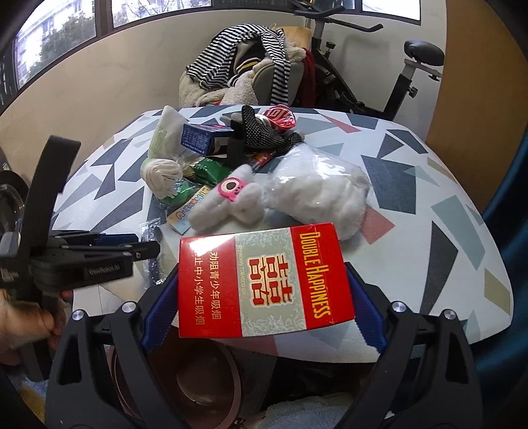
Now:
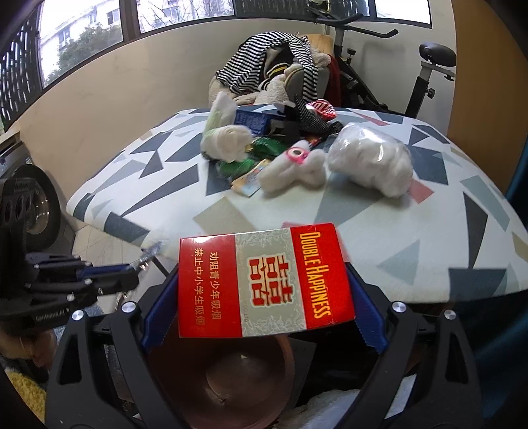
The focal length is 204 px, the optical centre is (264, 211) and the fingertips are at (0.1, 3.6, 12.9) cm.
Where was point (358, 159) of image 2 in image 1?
[294, 202]
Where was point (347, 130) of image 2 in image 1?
[289, 161]
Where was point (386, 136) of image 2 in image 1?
[340, 163]
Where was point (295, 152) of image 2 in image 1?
[228, 186]
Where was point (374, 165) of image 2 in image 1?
[313, 208]
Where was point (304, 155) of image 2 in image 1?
[237, 190]
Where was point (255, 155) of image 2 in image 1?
[195, 181]
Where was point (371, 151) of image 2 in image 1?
[310, 192]
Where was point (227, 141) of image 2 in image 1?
[154, 179]
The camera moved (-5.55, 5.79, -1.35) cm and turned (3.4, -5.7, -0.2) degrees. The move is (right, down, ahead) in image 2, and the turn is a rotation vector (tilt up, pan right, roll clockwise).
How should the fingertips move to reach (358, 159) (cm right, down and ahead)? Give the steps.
Same point in image 1: (294, 202)
Lens distortion: too large to triangulate
Estimated depth ≈ 19.8 cm
Right of the camera ≈ 10.2 cm
Down from the camera ≈ -5.6 cm
From the fingertips = (right, down, depth) - fingertips = (10.2, -5.6, 19.8) - (0.1, 3.6, 12.9) = (10.1, -9.2, 6.9) cm
Between the fingers? no
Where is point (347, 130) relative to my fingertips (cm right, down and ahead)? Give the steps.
Same point in image 1: (289, 161)
Lens distortion: too large to triangulate
Estimated depth ≈ 21.8 cm
Right of the camera ≈ 10.1 cm
Down from the camera ≈ -9.8 cm
From the fingertips = (right, down, depth) - fingertips = (10.1, -9.8, 21.8) - (0.1, 3.6, 12.9) = (10.0, -13.4, 8.9) cm
Between the fingers? no
